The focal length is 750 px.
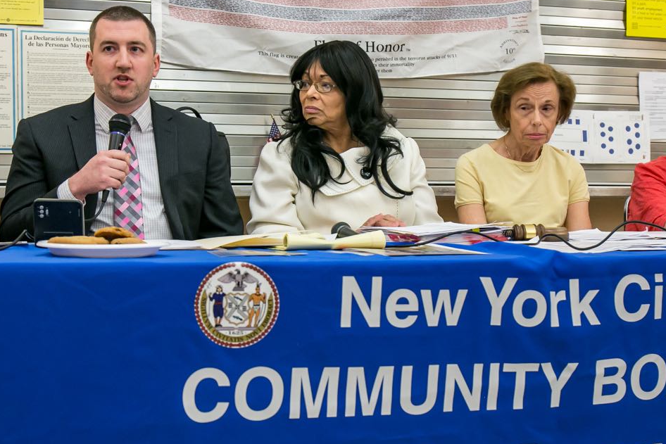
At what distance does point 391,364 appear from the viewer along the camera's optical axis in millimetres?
1188

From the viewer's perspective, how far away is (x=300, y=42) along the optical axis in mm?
2877

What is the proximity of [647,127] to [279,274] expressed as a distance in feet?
8.45

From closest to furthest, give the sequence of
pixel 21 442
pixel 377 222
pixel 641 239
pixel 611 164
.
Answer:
pixel 21 442
pixel 641 239
pixel 377 222
pixel 611 164

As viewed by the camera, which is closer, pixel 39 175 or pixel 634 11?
pixel 39 175

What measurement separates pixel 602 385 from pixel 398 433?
14.6 inches

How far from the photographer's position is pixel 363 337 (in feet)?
3.88

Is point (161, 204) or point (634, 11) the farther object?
point (634, 11)

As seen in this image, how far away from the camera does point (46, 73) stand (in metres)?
2.69

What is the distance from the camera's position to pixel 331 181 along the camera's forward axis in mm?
2448

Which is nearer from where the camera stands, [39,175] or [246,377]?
[246,377]

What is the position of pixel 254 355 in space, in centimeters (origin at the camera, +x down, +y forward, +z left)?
(20, 114, 12)

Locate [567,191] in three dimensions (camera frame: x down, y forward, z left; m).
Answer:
(-0.11, 2.76, -0.87)

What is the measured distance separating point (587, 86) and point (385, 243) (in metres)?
2.11

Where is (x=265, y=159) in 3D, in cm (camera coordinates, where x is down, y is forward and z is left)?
(-21, 249, 22)

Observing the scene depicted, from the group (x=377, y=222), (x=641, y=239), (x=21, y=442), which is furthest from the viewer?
(x=377, y=222)

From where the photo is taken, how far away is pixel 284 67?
289cm

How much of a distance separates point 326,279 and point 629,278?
21.2 inches

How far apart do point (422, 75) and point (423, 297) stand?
1934 millimetres

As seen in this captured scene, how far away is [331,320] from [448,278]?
0.66 ft

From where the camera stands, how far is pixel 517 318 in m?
1.24

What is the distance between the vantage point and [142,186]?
2.31 meters

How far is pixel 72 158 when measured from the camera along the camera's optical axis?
225 centimetres
